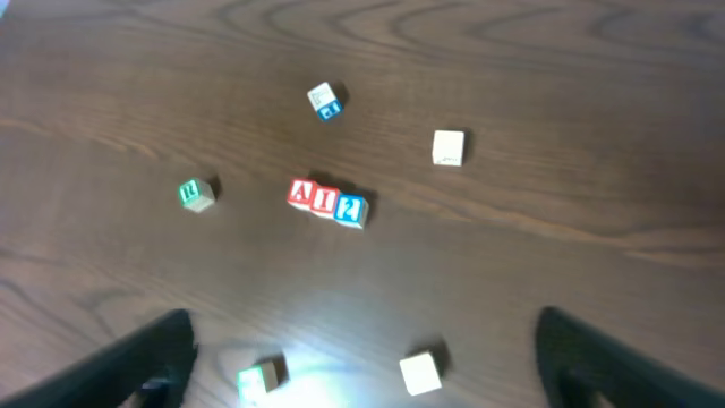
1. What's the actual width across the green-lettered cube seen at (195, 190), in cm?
Best guess: 4.0 cm.
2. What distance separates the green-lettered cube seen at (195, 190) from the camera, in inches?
18.1 in, roughly.
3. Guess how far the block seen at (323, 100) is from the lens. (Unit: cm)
The block seen at (323, 100) sits about 45.0 cm away.
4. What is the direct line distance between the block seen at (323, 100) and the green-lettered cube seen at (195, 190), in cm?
approx 19.6 cm
